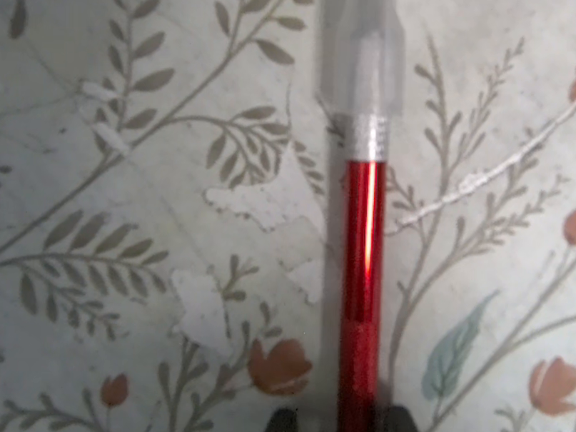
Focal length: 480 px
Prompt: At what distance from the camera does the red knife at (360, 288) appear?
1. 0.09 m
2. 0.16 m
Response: 1. 0.09 m

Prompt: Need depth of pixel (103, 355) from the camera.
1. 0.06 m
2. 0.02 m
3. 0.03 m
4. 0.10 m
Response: 4. 0.10 m

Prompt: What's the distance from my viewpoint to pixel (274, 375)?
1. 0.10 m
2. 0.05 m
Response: 1. 0.10 m

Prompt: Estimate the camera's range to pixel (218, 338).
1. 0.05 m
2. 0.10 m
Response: 2. 0.10 m

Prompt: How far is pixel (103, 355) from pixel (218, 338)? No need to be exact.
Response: 0.02 m

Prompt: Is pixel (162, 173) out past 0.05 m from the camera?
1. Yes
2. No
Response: 1. Yes

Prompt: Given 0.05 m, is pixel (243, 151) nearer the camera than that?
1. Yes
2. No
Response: 2. No

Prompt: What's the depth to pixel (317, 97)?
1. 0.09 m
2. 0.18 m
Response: 1. 0.09 m

